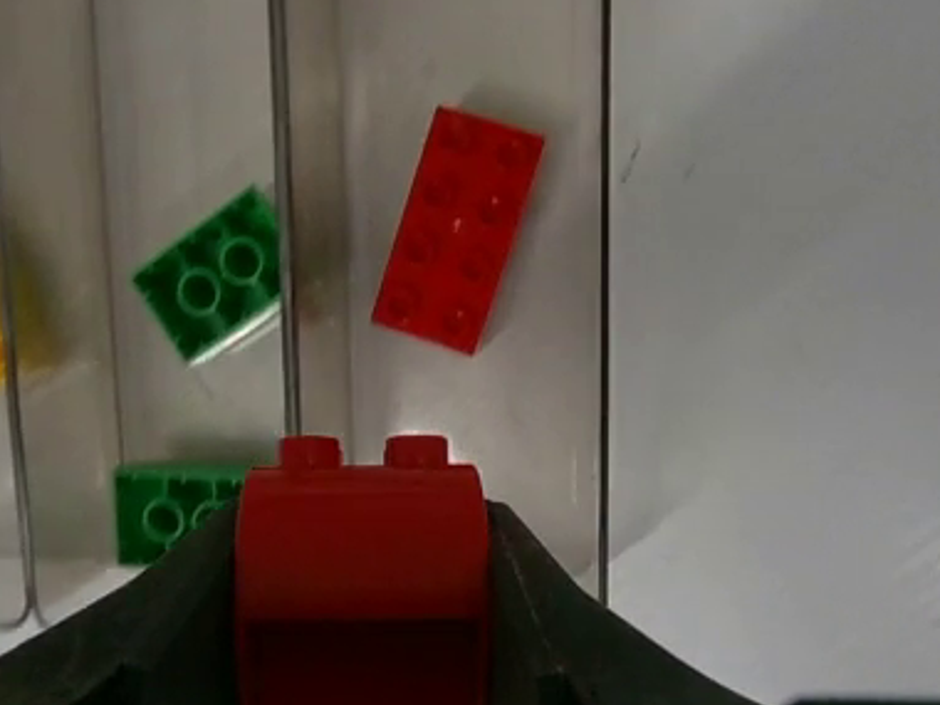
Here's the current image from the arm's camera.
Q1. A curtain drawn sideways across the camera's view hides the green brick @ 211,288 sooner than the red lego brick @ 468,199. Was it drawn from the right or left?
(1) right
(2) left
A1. 2

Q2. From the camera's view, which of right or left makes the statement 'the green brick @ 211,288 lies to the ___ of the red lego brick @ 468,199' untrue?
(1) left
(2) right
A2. 2

